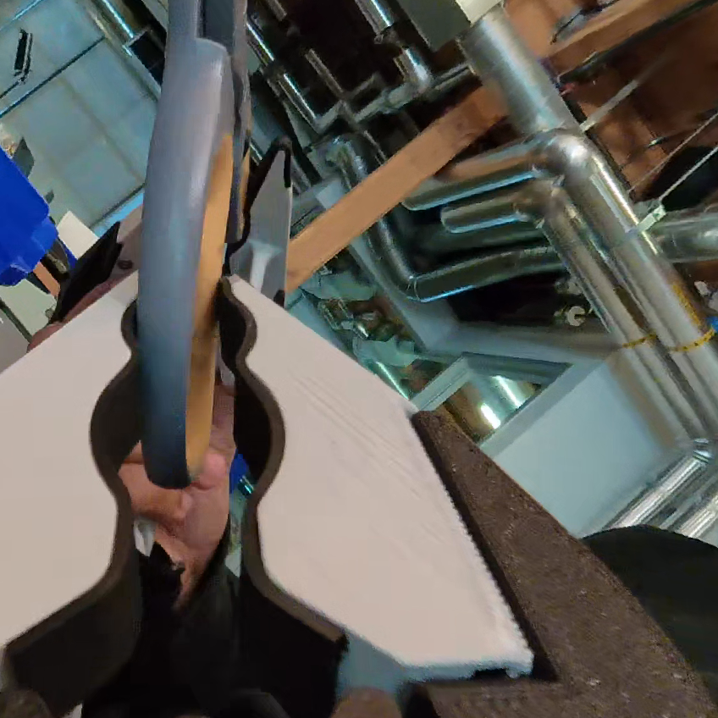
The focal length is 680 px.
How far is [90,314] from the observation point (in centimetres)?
10.8

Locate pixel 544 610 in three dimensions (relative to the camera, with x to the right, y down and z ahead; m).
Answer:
(0.017, 0.025, 0.076)

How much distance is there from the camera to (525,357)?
404.7 centimetres

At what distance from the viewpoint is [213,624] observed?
0.308m

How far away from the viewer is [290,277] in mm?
3144

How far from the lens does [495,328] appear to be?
15.098 ft

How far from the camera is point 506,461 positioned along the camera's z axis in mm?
3385

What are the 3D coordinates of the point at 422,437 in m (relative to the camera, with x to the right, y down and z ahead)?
(0.007, 0.010, 0.095)

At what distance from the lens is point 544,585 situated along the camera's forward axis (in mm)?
78

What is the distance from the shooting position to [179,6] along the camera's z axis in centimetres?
12.0

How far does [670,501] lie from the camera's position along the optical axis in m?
3.373
